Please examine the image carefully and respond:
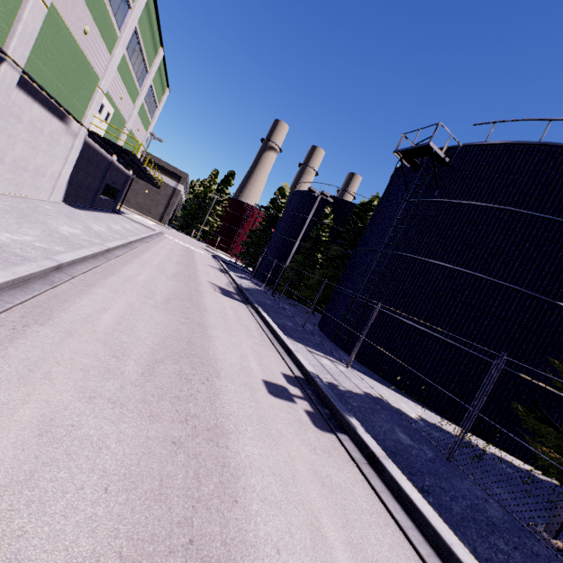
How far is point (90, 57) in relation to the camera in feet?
51.3

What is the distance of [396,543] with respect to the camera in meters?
3.97

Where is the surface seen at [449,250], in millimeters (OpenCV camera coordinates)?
(7800, -1411, 13307)

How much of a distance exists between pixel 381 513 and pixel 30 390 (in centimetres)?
526

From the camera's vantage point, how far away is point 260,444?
4.69 meters

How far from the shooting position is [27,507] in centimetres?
241

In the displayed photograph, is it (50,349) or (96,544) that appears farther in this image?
(50,349)

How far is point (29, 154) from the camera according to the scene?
14328 millimetres

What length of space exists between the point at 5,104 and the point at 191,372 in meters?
13.4

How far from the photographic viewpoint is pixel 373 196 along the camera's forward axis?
27131 mm

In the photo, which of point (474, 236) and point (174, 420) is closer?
point (174, 420)

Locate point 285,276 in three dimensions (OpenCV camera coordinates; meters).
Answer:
(0.38, -0.45, 29.41)

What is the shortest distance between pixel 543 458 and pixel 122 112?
101 feet

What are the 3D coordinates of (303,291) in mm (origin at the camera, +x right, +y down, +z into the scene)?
(2028, 934, 26827)

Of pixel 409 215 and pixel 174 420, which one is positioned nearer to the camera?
pixel 174 420

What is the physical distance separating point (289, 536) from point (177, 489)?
4.61ft

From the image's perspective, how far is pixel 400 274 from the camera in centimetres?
1472

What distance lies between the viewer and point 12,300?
5238 mm

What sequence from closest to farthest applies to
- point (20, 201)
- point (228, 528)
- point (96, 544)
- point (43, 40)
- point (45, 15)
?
1. point (96, 544)
2. point (228, 528)
3. point (45, 15)
4. point (43, 40)
5. point (20, 201)

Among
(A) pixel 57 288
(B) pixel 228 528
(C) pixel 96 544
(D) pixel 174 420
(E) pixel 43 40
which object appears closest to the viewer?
(C) pixel 96 544

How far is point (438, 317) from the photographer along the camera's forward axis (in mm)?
12865

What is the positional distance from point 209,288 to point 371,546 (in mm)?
13421

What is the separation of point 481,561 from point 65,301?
9.27 meters
